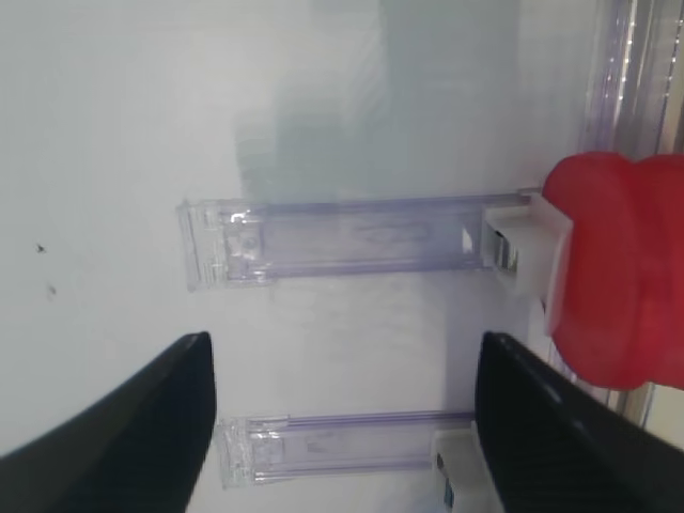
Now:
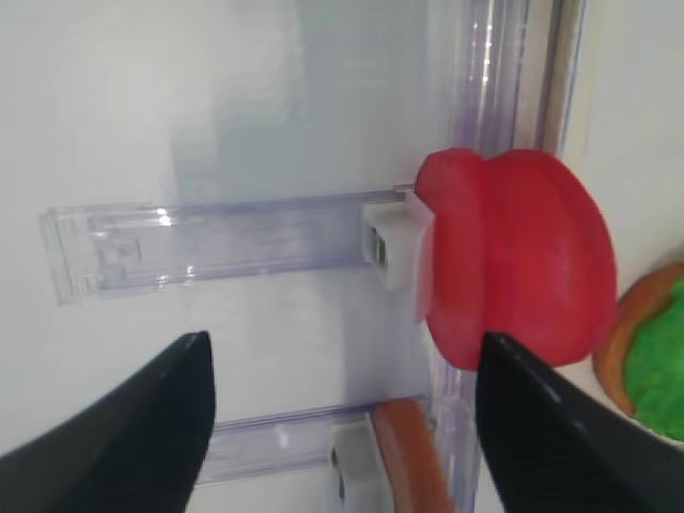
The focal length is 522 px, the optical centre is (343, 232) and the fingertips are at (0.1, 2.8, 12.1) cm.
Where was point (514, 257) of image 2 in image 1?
[671, 270]
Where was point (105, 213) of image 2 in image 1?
[233, 207]
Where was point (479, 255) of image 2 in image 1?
[631, 267]
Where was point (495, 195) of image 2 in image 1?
[650, 202]
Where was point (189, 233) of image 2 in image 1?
[306, 230]
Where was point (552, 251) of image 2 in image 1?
out of view
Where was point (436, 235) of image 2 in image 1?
[573, 242]
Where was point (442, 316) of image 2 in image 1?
[574, 329]
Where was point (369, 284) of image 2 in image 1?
[481, 289]
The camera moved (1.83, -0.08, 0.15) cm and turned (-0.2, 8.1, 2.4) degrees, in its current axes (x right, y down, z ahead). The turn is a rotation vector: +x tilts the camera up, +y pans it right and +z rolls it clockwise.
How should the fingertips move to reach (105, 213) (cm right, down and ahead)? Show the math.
Match in image 1: (233, 207)
Lens distortion: small
Corrected for the turn = (233, 207) rotated by (0.2, -8.1, -2.4) degrees = (152, 211)
Disparity in x = 152 - 105 = 47 px
Pixels from centre = 152 - 343 = -191 px
Depth = (focal length * move right - pixels from centre * move ahead) / disparity = (522 * 1.83 - (-191) * 0.15) / 47 = (955.26 - (-28.65)) / 47 = 983.91 / 47 = 20.9 cm
Right of the camera = (x - centre x) * depth / focal length = (105 - 343) * 20.9 / 522 = -9.5 cm
Down from the camera = (y - centre y) * depth / focal length = (213 - 232) * 20.9 / 522 = -0.8 cm
From the fingertips = (right, down, depth) - fingertips = (-9.5, -0.8, 20.9) - (0.1, 2.8, 12.1) = (-9.6, -3.6, 8.8) cm
Between the fingers? no
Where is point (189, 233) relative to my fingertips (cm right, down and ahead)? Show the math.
Match in image 1: (306, 230)
Lens distortion: small
Corrected for the turn = (306, 230) rotated by (0.2, -8.1, -2.4) degrees = (231, 231)
Disparity in x = 231 - 189 = 42 px
Pixels from centre = 231 - 343 = -112 px
Depth = (focal length * move right - pixels from centre * move ahead) / disparity = (522 * 1.83 - (-112) * 0.15) / 42 = (955.26 - (-16.8)) / 42 = 972.06 / 42 = 23.1 cm
Right of the camera = (x - centre x) * depth / focal length = (189 - 343) * 23.1 / 522 = -6.8 cm
Down from the camera = (y - centre y) * depth / focal length = (233 - 232) * 23.1 / 522 = 0.0 cm
From the fingertips = (right, down, depth) - fingertips = (-6.8, 0.0, 23.1) - (0.1, 2.8, 12.1) = (-6.9, -2.8, 11.0) cm
Between the fingers? no
